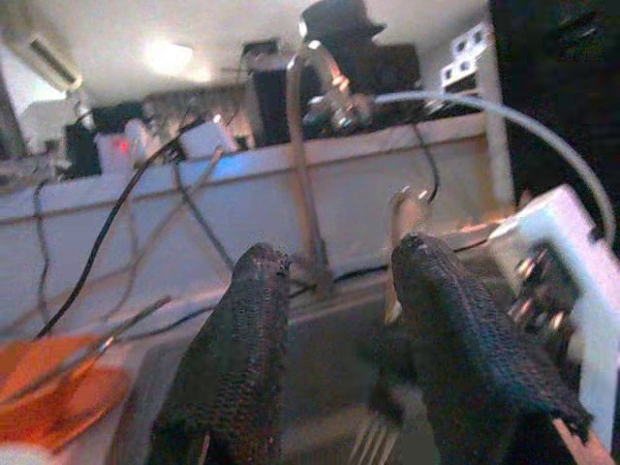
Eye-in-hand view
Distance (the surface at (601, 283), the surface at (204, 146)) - 49.0 cm.
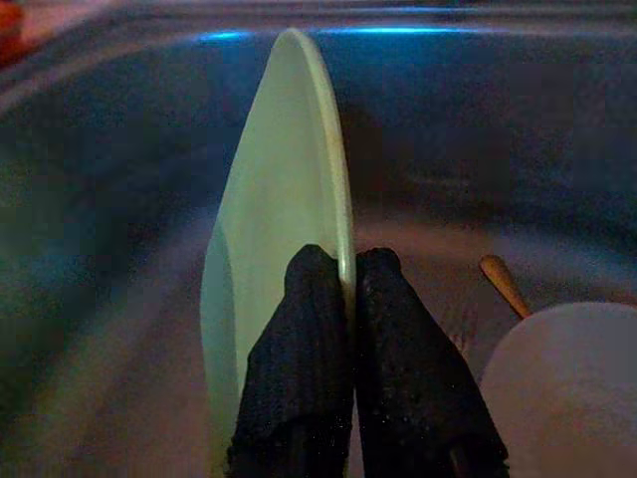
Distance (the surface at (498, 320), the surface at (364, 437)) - 25.9 cm.
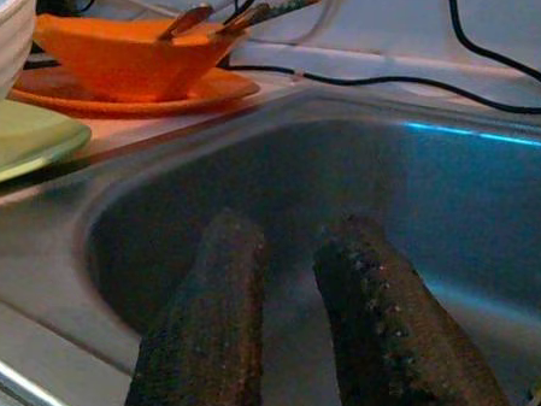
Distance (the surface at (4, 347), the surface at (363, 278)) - 11.6 cm.
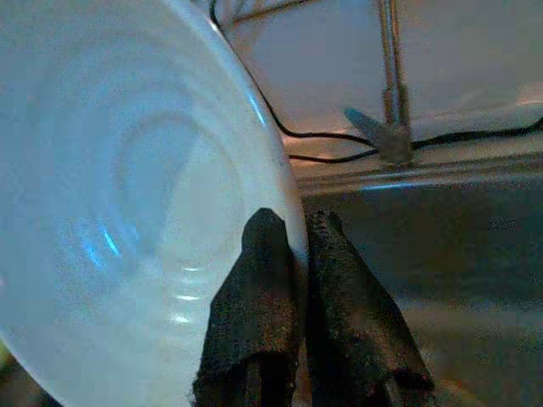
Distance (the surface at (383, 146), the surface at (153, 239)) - 27.2 cm.
